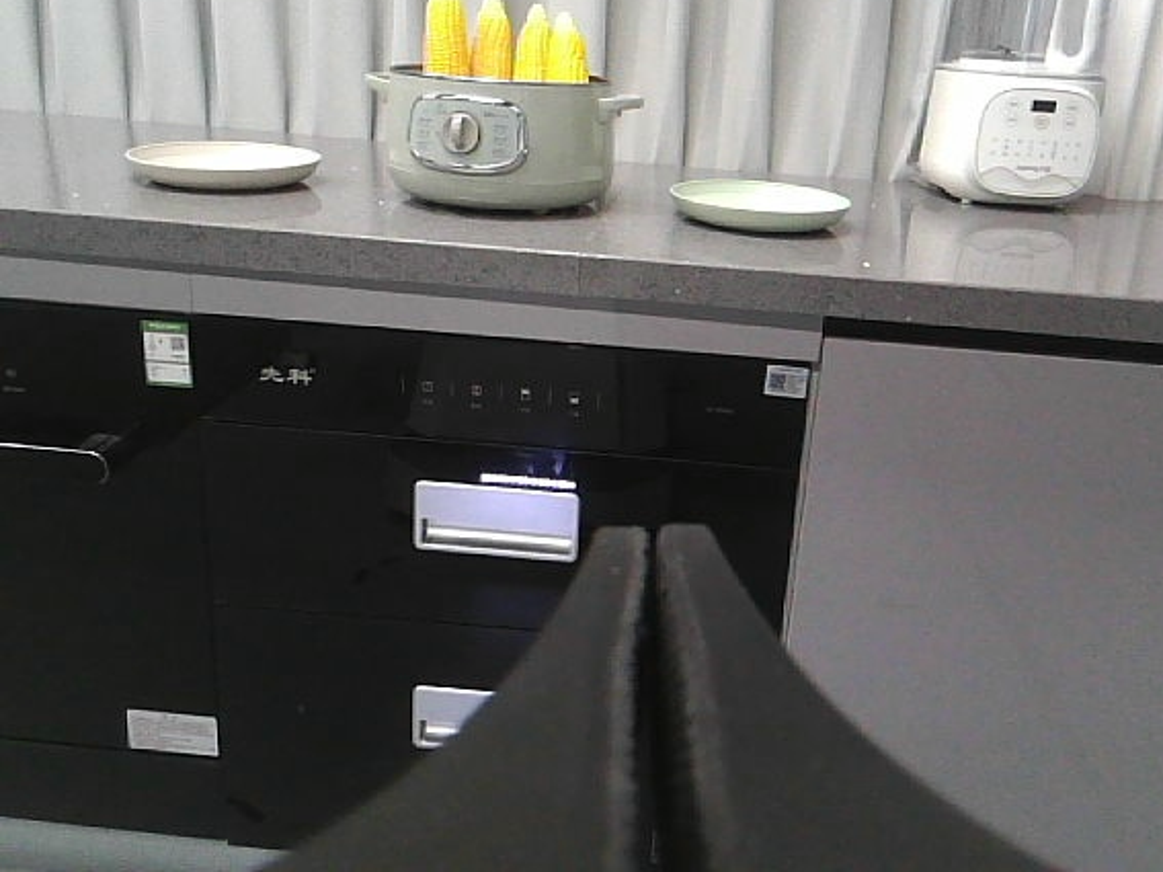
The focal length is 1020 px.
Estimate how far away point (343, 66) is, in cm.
153.1
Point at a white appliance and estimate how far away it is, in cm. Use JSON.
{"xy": [1014, 107], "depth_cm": 128.0}
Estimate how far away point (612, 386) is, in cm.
98.1
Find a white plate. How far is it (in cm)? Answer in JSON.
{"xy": [167, 165], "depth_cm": 105.9}
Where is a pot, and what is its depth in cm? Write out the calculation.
Position in the image: (472, 142)
Opposite edges: (385, 133), (612, 146)
Apparent size = √((612 − 385)² + (146 − 133)²) = 227 px
Real size ≈ 23.8 cm
Distance from the camera = focal length × real size / apparent size = 1020 × 23.8 / 227 = 106.9 cm
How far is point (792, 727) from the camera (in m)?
0.077
